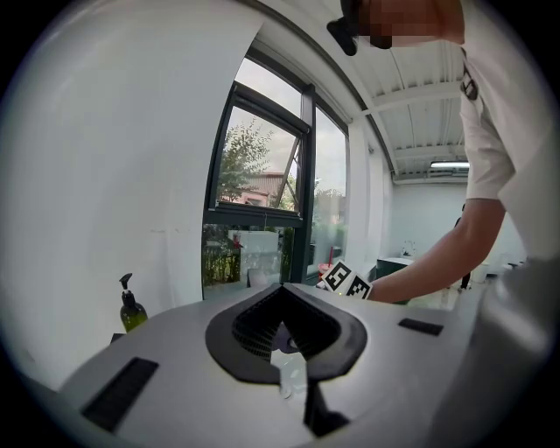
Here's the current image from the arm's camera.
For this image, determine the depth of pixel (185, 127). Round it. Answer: 0.31 m
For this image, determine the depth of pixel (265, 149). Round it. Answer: 0.91 m
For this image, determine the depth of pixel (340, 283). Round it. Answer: 0.22 m
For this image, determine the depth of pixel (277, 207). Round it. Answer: 1.00 m
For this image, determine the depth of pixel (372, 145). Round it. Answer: 1.98 m
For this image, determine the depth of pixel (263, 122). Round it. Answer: 0.86 m
